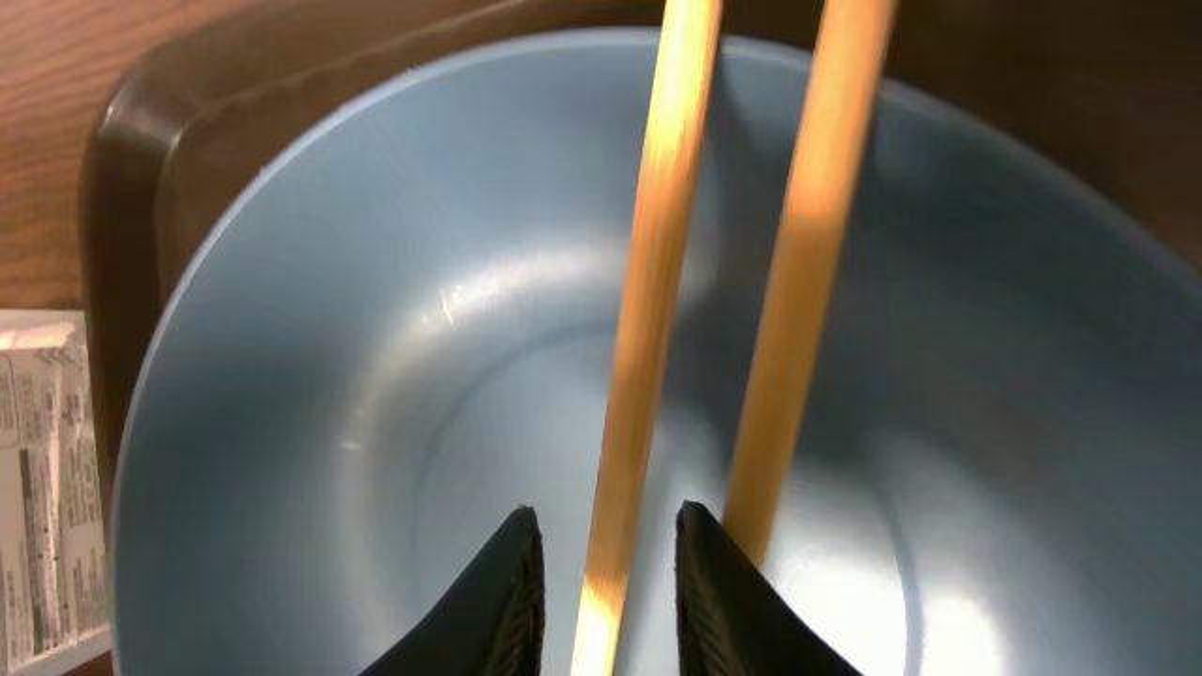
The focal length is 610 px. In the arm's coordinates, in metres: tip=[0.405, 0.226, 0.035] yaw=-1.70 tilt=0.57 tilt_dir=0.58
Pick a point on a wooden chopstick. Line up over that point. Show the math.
Wooden chopstick: at (812, 243)
Going straight down, the gripper lands at: (613, 542)
Offset right in the image ≈ 0.031 m
Offset up in the image ≈ 0.047 m
Image right, in the arm's axes = (cos(yaw), sin(yaw)) = (cos(-1.70), sin(-1.70)) = (-0.129, -0.992)
Image up, in the arm's axes = (-sin(yaw), cos(yaw)) = (0.992, -0.129)
Move = offset right × image right + offset up × image up = 0.031 × (-0.129, -0.992) + 0.047 × (0.992, -0.129) = (0.043, -0.037) m
Goal = tip + move = (0.405, 0.226) + (0.043, -0.037) = (0.448, 0.189) m
Length of the move = √(0.043² + (-0.037)²) = 0.057 m
Lined up before the move (within 0.02 m)? 0.057 ≥ 0.02, so no
